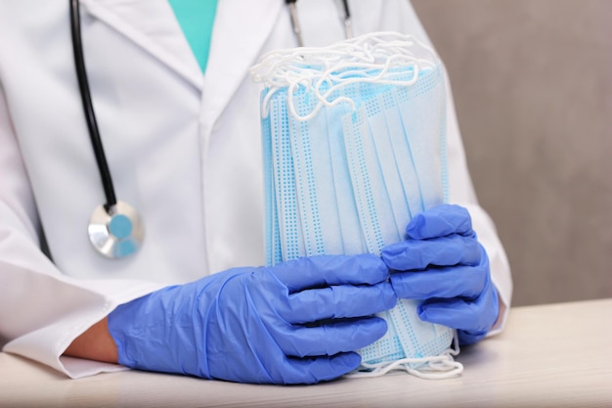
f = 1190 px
Between the blue latex glove at <259, 321> and the stethoscope chest piece at <115, 230>, the distance is 0.186 m.
The range from the camera to the blue latex glove at <259, 321> is 0.746 m.
The distance between the camera and the stethoscope chest piece at <115, 230> comes out to 0.884 m.
